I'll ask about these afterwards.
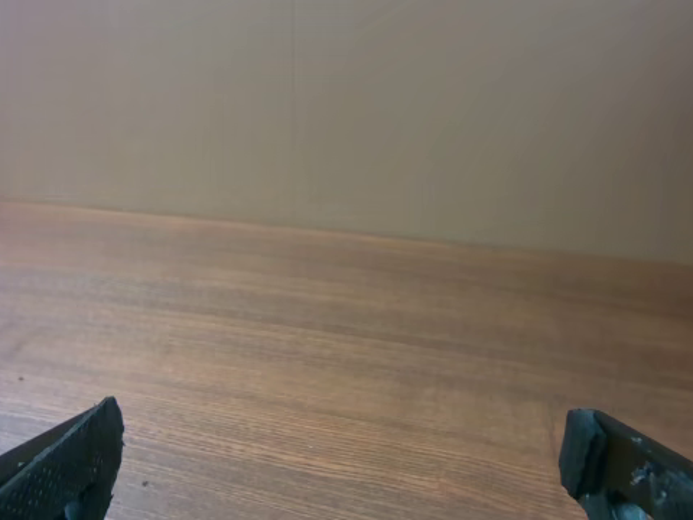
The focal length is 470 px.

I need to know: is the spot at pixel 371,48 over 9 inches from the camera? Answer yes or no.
yes

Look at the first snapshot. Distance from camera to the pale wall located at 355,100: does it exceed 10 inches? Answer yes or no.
yes

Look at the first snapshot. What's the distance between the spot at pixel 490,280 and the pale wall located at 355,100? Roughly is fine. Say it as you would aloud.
eleven inches

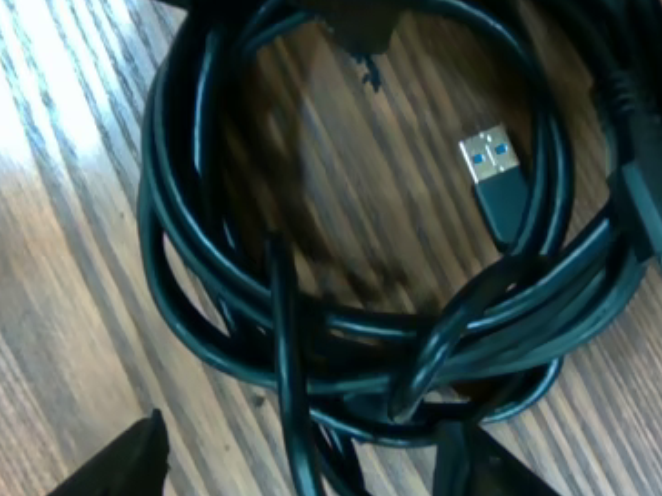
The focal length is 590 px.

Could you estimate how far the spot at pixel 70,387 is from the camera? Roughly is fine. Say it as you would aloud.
seven inches

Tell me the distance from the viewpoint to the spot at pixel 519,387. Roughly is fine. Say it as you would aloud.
six inches

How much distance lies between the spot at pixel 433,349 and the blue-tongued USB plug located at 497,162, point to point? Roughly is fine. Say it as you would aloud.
two inches

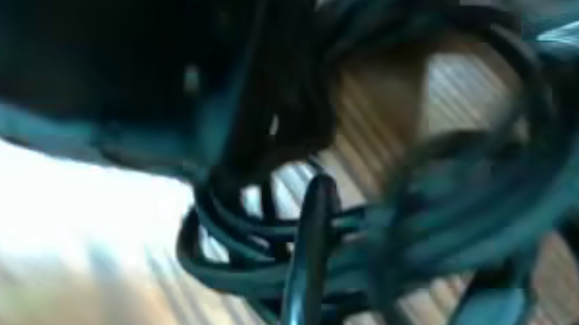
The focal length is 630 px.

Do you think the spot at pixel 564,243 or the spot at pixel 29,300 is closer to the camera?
the spot at pixel 564,243

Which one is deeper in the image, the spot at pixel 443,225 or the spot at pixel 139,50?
the spot at pixel 443,225

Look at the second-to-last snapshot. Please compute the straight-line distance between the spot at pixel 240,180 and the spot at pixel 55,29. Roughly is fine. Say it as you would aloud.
three inches

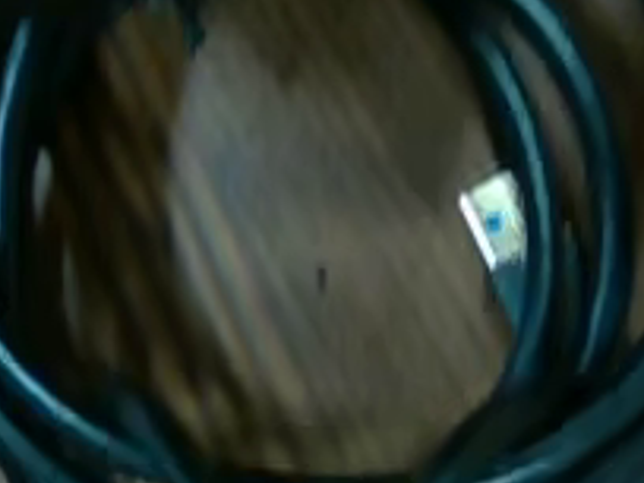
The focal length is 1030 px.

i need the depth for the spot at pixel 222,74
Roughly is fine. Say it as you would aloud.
six inches

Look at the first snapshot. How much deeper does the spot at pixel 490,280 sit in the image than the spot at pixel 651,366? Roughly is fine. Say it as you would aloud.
five inches

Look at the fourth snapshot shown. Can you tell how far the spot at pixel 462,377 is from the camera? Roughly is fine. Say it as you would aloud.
six inches

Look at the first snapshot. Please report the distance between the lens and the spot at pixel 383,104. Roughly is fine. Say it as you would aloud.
twenty-two inches

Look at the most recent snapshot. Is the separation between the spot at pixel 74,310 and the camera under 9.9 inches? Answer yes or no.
yes

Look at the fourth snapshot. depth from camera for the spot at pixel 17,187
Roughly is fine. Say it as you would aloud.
six inches

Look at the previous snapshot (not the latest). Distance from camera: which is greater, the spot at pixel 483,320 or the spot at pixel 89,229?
the spot at pixel 89,229

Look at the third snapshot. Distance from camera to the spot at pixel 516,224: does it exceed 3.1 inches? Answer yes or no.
yes

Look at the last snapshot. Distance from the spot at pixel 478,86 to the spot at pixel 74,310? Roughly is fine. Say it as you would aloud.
three inches

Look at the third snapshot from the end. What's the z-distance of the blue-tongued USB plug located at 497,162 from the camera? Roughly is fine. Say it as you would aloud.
six inches

